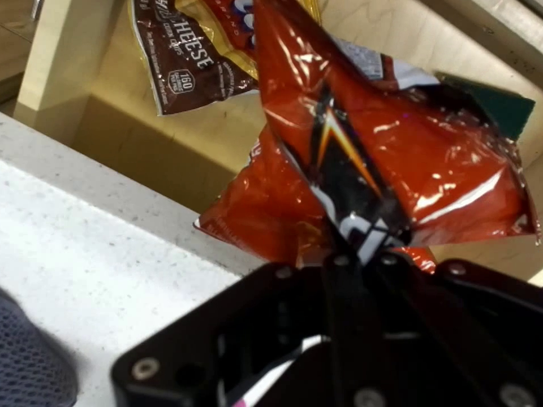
Depth-wise, the chip bag seen at 178,73 or the red bag seen at 432,164: which comes first? Use a full sentence. -> For the chip bag seen at 178,73 versus the red bag seen at 432,164, closer to the camera is the red bag.
Find the difference in distance from the camera, the spot at 356,202 versus the spot at 360,310. Use a full sentence. -> The front-to-back separation from the spot at 360,310 back to the spot at 356,202 is 3.1 cm.
how far away is the spot at 528,121 from the camera in this shot
Use a full sentence. -> From the viewpoint of this photo, the spot at 528,121 is 32.0 cm away.
Verify: the spot at 129,364 has smaller depth from the camera than the spot at 21,369. Write 1 for yes and 0 for no. -> 1
